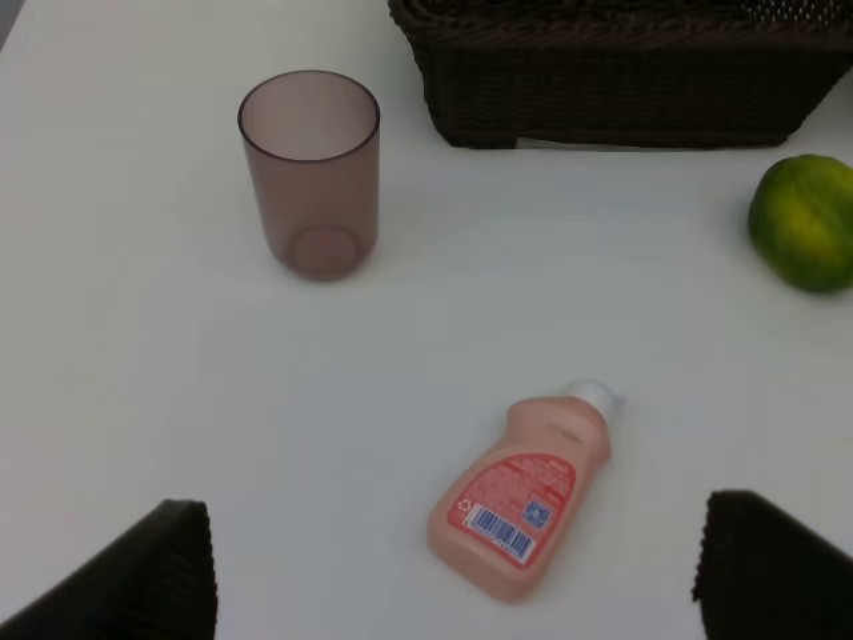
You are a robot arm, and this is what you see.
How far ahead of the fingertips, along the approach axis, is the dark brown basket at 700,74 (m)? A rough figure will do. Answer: 0.39 m
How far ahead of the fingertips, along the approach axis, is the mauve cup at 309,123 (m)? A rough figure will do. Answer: 0.34 m
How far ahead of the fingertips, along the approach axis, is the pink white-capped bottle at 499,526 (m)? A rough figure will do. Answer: 0.19 m
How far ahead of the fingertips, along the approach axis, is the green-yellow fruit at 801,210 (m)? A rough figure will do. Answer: 0.34 m
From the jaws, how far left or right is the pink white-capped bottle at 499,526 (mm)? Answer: 27 mm to the right
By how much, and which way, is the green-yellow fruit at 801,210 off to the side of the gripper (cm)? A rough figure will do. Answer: 20 cm to the right
